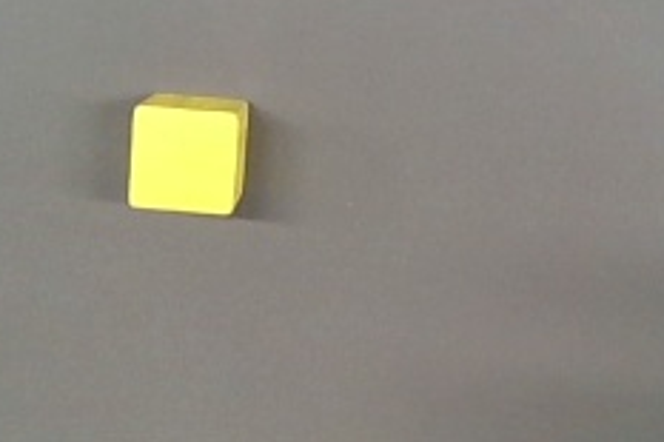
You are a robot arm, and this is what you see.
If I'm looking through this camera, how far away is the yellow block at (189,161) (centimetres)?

Its depth is about 51.3 cm.

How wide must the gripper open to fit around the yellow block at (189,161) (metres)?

About 0.054 m across.

